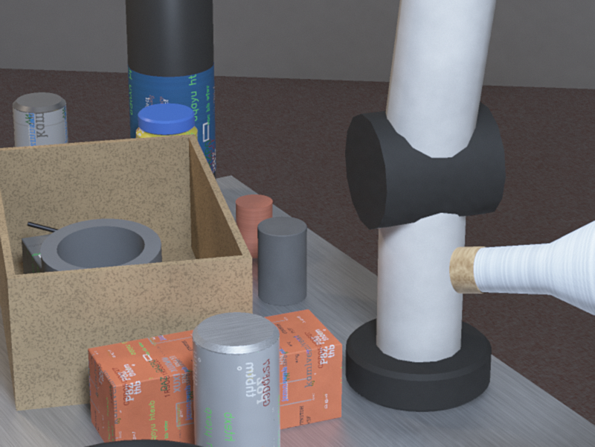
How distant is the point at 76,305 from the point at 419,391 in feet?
0.95

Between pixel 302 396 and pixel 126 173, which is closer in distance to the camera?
pixel 302 396

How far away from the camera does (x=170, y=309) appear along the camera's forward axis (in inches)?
59.44

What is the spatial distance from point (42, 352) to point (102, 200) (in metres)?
0.30

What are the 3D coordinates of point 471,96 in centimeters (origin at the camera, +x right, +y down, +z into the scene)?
(13.5, -9.9, 142.2)

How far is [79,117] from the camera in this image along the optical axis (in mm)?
4404

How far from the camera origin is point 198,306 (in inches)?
59.61

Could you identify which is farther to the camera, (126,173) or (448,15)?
(126,173)

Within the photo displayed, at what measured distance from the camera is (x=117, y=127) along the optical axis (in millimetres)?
4337

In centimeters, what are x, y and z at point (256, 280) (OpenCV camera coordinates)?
(-3.9, 5.4, 175.2)

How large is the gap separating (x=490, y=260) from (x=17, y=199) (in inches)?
28.32

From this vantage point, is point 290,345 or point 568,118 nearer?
point 290,345

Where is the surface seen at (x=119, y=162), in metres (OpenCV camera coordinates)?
(-0.172, -0.058, 1.765)

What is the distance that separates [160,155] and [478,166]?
1.379 ft

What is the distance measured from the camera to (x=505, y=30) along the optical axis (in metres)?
4.57

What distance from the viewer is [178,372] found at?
143.2 cm

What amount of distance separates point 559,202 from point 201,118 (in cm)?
215.9

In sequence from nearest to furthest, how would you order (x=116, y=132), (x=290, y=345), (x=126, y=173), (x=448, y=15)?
(x=448, y=15), (x=290, y=345), (x=126, y=173), (x=116, y=132)

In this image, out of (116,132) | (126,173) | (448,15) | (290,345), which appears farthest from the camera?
(116,132)

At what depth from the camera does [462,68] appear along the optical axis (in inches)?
55.03

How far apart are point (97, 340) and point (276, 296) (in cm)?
24.1

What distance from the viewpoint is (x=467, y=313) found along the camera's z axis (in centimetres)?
341.4

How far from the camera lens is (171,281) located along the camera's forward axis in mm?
1500
